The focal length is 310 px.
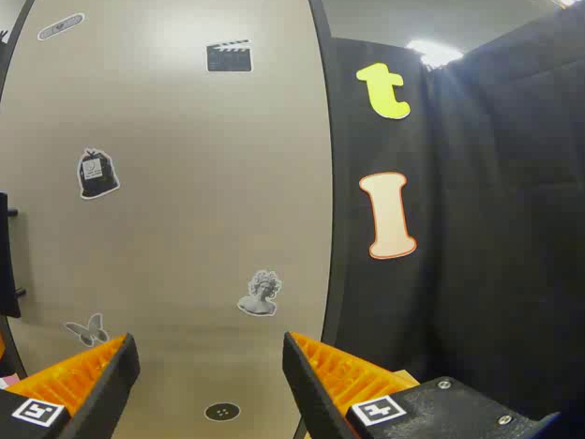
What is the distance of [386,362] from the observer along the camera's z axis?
975 millimetres

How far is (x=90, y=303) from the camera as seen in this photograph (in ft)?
0.780

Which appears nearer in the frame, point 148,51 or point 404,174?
point 148,51

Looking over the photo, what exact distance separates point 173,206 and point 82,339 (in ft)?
0.637

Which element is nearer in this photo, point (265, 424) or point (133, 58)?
point (133, 58)

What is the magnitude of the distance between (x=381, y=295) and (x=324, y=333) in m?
0.781

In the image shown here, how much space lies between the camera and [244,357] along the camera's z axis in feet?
0.910

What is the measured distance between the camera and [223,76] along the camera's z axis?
0.251 meters

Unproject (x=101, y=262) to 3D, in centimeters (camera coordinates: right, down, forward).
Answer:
(-17.6, 4.9, 23.9)

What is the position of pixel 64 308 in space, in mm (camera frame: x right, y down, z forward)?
(-224, 110, 230)

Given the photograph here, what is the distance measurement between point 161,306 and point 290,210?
0.518 feet

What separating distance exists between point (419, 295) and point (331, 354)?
0.938 m

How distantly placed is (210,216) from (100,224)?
0.105 metres

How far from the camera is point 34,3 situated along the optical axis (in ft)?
0.608

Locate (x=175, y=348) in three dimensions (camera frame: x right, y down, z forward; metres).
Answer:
(-0.108, 0.150, 0.261)

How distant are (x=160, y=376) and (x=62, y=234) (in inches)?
7.91

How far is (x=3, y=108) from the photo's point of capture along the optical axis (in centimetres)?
19.6

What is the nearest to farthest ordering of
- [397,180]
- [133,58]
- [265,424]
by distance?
[133,58] → [265,424] → [397,180]

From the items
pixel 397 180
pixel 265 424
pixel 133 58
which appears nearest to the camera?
pixel 133 58

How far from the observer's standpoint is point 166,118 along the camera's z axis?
24.3 centimetres

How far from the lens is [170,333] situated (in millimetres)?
258

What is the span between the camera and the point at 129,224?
243 millimetres
